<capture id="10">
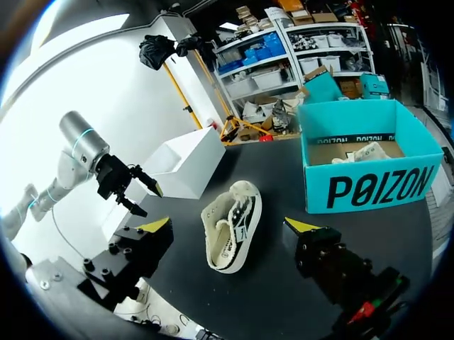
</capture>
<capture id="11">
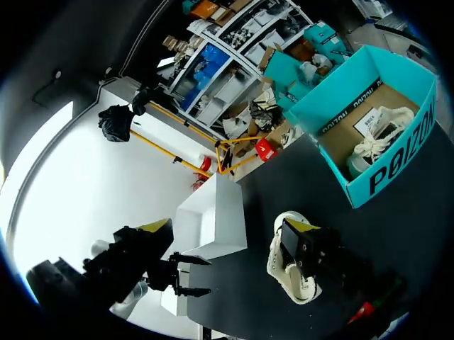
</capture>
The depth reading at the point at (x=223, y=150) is 243.7 centimeters.
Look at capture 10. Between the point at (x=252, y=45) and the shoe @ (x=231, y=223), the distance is 256.0 centimeters.
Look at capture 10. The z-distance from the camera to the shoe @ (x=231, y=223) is 28.0 centimeters.
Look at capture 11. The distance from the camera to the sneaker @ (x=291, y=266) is 24.8 centimeters.
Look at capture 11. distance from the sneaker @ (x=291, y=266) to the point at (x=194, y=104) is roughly 227.5 centimeters
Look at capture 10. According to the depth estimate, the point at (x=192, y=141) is 72.7 centimeters from the camera.
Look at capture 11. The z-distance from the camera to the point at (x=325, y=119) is 38.2 centimeters.
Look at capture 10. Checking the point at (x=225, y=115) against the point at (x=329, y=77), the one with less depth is the point at (x=329, y=77).
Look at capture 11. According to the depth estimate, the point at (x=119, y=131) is 105.7 centimeters from the camera.
